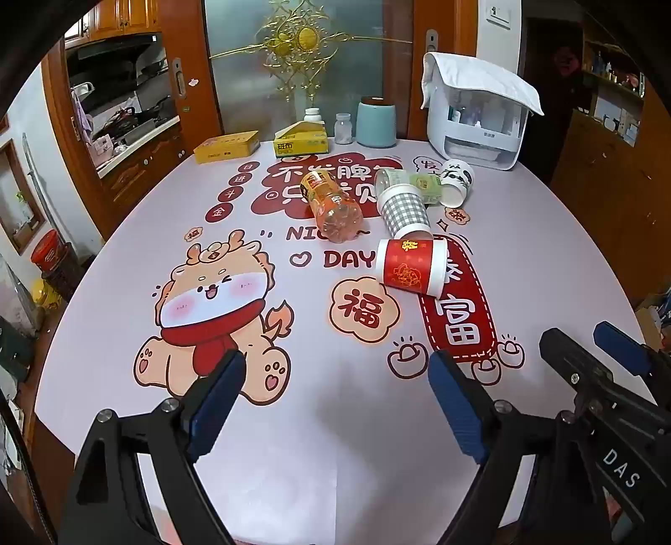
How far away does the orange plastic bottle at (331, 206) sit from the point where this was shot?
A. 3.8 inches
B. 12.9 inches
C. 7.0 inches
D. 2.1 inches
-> B. 12.9 inches
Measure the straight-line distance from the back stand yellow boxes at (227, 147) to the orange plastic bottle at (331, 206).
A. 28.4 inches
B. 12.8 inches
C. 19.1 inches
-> C. 19.1 inches
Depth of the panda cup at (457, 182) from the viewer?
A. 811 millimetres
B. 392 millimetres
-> B. 392 millimetres
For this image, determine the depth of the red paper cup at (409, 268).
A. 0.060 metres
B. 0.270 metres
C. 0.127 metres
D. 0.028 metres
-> B. 0.270 metres
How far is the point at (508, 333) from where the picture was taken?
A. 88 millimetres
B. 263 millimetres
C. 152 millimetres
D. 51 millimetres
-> B. 263 millimetres
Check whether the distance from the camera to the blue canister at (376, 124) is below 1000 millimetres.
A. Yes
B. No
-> A. Yes
